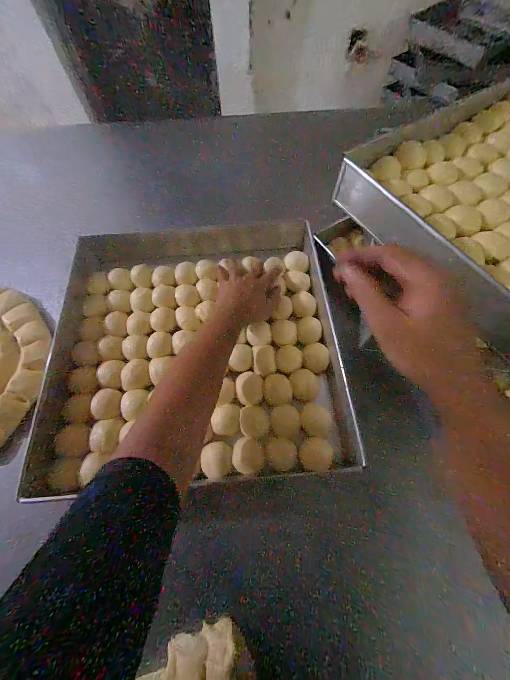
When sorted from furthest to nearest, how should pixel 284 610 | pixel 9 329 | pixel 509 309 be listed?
pixel 9 329
pixel 284 610
pixel 509 309

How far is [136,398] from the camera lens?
1.293ft

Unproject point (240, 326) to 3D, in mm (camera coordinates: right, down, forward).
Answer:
(-23, -21, 431)

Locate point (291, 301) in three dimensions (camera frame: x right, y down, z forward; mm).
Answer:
(62, -66, 455)

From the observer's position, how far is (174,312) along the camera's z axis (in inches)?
17.59

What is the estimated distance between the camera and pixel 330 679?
0.843 feet

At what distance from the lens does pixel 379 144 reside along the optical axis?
38.9 cm

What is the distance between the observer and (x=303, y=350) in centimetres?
42.2

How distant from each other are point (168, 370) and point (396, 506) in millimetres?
341

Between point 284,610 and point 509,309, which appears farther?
point 284,610

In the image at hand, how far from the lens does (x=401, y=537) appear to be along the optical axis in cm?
28.2

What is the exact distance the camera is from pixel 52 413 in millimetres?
363

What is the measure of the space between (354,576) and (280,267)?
43.7 cm

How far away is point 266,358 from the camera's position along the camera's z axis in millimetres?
415

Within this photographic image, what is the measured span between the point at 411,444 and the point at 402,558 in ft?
0.373

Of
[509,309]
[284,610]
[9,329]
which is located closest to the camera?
[509,309]

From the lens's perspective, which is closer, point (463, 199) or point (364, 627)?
point (364, 627)

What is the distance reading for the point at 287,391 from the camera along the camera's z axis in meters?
0.397

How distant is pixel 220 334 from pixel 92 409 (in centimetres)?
21.1

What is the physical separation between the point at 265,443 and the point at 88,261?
409mm

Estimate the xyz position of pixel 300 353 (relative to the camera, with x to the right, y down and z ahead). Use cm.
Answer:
(7.2, 2.1, 42.1)

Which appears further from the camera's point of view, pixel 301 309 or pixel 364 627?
pixel 301 309

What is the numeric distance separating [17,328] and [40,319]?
0.117 ft
